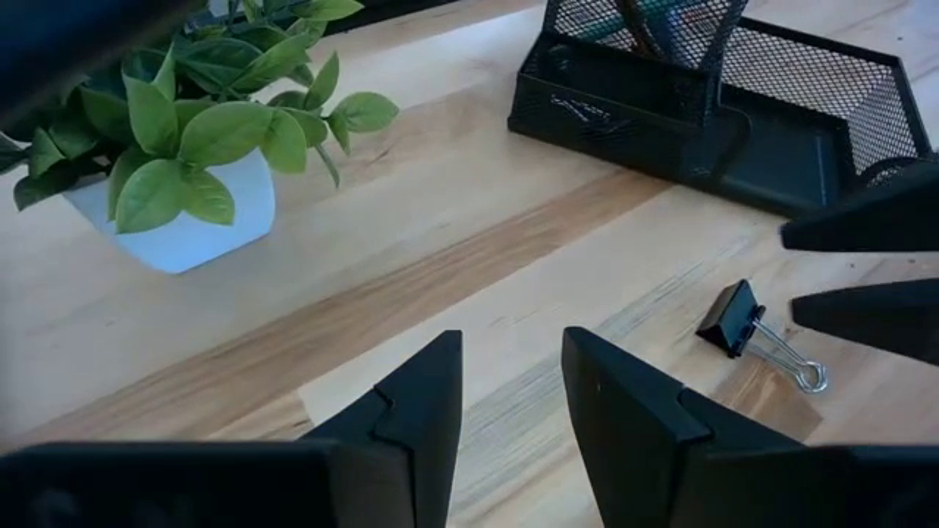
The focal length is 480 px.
Operator: So how far away from us is the small binder clip in this picture? Measure in mm.
Robot: About 217mm.
Operator: offset fingertips→the plant, gripper frame, all three axes
Measure in mm.
Robot: Left by 96mm; up by 50mm; forward by 35mm.
Operator: Compared with the jaws, is the small binder clip on the left or the right?
Robot: Right.
